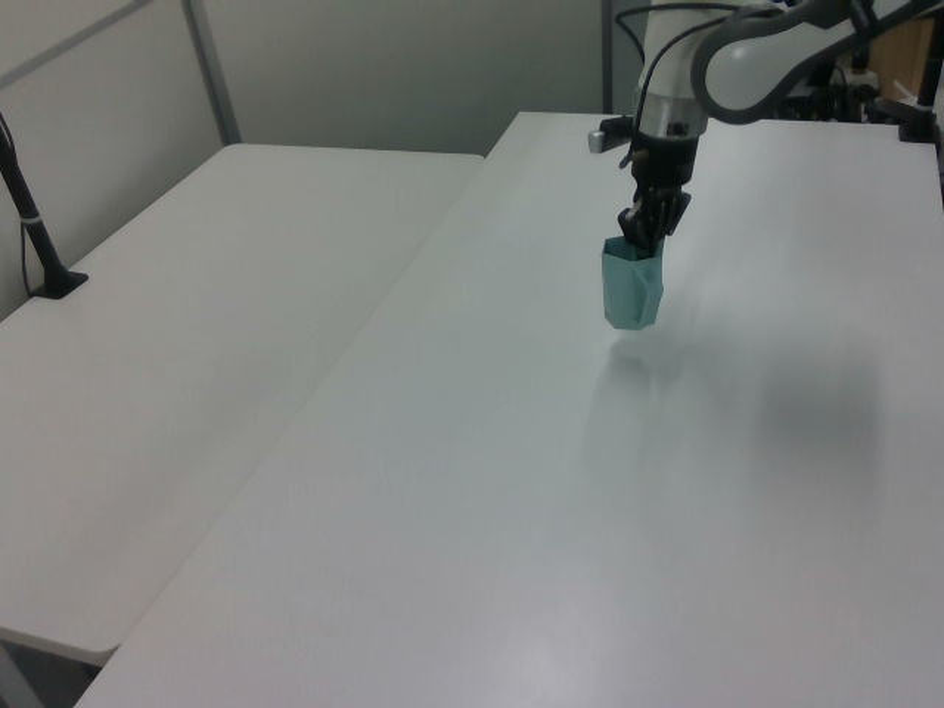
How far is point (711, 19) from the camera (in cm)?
98.0
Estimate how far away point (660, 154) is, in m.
1.066
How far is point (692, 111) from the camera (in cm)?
103.2
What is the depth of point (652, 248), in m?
1.156
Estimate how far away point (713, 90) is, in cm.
91.5
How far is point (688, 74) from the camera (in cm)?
101.0
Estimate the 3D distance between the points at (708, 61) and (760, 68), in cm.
5.2
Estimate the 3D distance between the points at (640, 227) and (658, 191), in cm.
5.0
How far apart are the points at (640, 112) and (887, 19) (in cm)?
28.9
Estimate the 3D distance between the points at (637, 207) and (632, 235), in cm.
5.0
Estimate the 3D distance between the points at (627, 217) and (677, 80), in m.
0.171
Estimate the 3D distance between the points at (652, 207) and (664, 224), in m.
0.046
